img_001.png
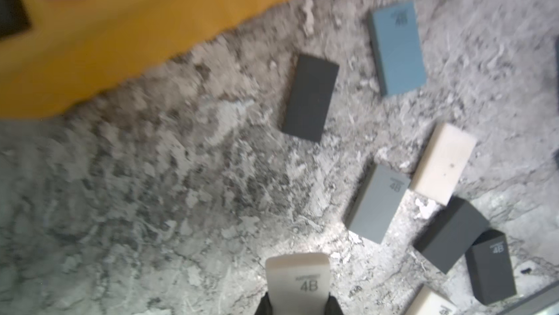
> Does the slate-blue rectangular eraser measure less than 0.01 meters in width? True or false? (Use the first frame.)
False.
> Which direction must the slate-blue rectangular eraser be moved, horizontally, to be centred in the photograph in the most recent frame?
Left.
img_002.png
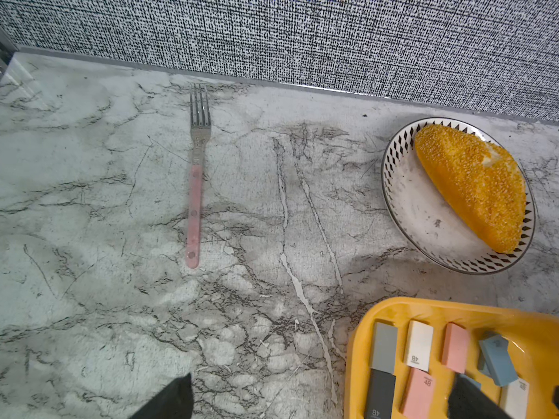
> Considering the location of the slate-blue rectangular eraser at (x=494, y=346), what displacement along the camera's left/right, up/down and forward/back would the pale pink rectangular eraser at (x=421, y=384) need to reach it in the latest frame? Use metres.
0.089 meters to the right; 0.028 meters up; 0.022 meters forward.
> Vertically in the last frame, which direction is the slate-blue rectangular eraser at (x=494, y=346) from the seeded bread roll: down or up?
Down.
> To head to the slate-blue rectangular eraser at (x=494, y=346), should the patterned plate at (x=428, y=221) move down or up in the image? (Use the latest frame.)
Down.
